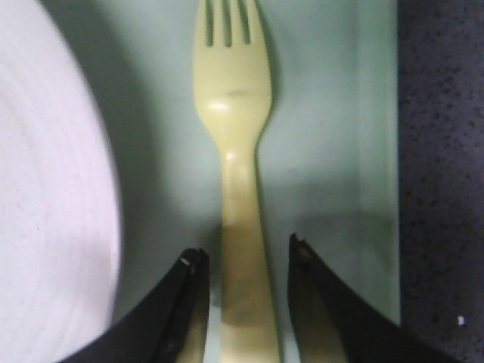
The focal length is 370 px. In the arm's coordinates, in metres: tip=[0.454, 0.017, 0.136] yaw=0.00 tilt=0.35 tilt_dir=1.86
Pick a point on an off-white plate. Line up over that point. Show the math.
Off-white plate: at (59, 213)
Where the gripper would land: (252, 264)
Error right in the image ~ -0.066 m
Error up in the image ~ 0.019 m
Image right, in the arm's axes = (cos(yaw), sin(yaw)) = (cos(0.00), sin(0.00)) = (1.000, 0.000)
Image up, in the arm's axes = (-sin(yaw), cos(yaw)) = (0.000, 1.000)
Move = error right * image right + error up * image up = -0.066 * (1.000, 0.000) + 0.019 * (0.000, 1.000) = (-0.066, 0.019) m
Target = tip + move = (0.454, 0.017) + (-0.066, 0.019) = (0.388, 0.036) m
Length of the move = sqrt((-0.066)**2 + 0.019**2) = 0.069 m
Lined up to begin with (within 0.02 m)? 0.069 >= 0.02, so no
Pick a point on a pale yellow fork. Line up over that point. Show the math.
Pale yellow fork: at (231, 73)
Where the gripper would land: (252, 264)
Error right in the image ~ -0.005 m
Error up in the image ~ 0.065 m
Image right, in the arm's axes = (cos(yaw), sin(yaw)) = (cos(0.00), sin(0.00)) = (1.000, 0.000)
Image up, in the arm's axes = (-sin(yaw), cos(yaw)) = (0.000, 1.000)
Move = error right * image right + error up * image up = -0.005 * (1.000, 0.000) + 0.065 * (0.000, 1.000) = (-0.005, 0.065) m
Target = tip + move = (0.454, 0.017) + (-0.005, 0.065) = (0.449, 0.082) m
Length of the move = sqrt((-0.005)**2 + 0.065**2) = 0.065 m
Lined up to begin with (within 0.02 m)? 0.065 >= 0.02, so no
